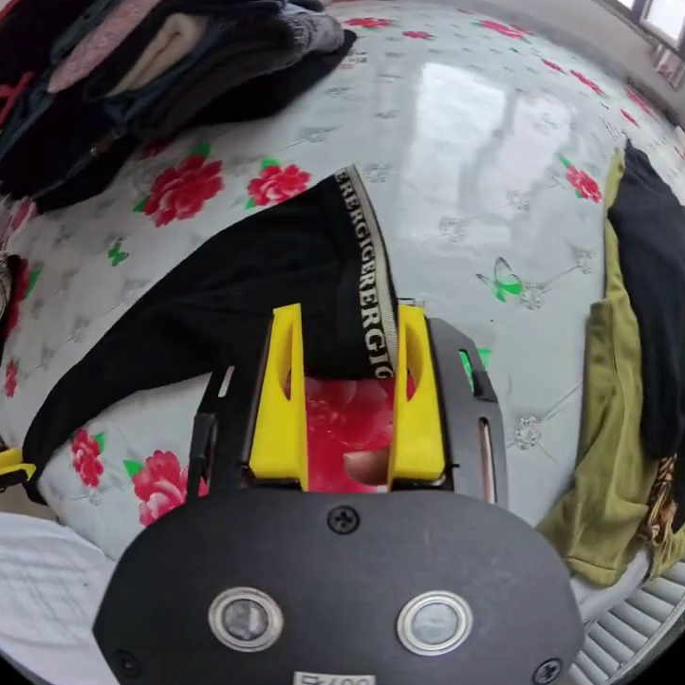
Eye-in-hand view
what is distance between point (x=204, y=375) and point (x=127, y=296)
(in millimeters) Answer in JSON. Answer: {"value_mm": 158}
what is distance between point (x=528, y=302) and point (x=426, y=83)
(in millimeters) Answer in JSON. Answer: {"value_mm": 405}
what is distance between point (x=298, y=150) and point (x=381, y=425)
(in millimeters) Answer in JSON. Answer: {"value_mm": 332}
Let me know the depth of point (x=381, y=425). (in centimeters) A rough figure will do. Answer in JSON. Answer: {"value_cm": 22}
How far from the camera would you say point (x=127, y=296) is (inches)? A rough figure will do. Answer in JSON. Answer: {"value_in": 10}
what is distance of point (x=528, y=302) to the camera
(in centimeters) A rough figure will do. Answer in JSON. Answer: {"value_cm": 23}
